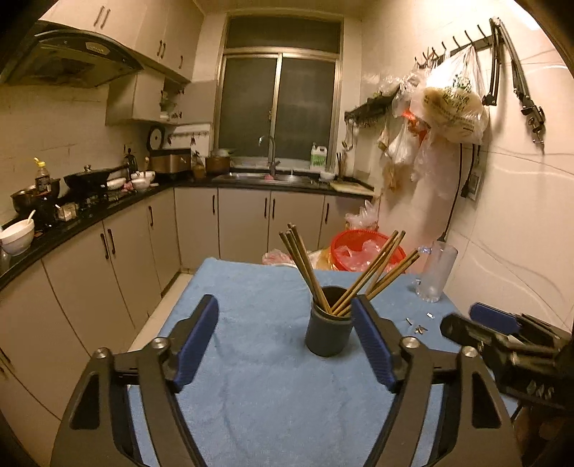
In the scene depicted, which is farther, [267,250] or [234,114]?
[234,114]

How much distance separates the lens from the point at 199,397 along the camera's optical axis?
0.770 feet

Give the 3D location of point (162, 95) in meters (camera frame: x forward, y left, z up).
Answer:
(1.301, 1.002, 1.171)

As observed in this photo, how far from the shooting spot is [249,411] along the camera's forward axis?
0.230m

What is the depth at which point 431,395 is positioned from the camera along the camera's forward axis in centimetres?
23.7

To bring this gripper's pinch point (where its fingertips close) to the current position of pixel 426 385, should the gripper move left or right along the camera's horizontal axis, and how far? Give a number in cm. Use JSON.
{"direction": "right", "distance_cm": 4.9}

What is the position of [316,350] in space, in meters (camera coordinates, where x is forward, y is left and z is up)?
(0.337, -0.053, -0.188)

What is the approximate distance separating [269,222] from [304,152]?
862 mm

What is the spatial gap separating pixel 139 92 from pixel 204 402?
1712 mm

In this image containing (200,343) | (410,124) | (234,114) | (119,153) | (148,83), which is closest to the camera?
(200,343)

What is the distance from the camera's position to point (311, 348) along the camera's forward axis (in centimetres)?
34.5

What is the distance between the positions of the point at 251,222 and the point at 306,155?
0.907 m

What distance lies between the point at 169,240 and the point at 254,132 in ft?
4.043

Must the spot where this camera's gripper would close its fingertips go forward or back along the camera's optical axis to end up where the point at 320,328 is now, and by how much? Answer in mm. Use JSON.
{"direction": "forward", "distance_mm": 189}

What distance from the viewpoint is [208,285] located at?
486 mm

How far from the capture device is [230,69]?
1612mm

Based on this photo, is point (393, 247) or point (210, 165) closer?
point (393, 247)

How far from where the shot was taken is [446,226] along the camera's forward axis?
67.0 centimetres

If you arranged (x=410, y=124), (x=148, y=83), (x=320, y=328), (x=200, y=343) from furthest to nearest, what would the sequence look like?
(x=148, y=83) → (x=410, y=124) → (x=320, y=328) → (x=200, y=343)

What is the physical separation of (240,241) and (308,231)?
0.509 meters

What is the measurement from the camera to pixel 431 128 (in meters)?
0.575

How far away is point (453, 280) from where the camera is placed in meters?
0.604

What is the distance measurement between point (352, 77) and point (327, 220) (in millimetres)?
1393

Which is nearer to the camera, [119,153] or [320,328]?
[320,328]

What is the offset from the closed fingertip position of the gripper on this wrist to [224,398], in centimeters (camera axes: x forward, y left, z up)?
(11.1, 8.5, -18.8)

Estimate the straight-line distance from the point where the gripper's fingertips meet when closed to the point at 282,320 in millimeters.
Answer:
312

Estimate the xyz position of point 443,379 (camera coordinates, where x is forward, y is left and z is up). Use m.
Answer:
(0.061, -0.067, -0.059)
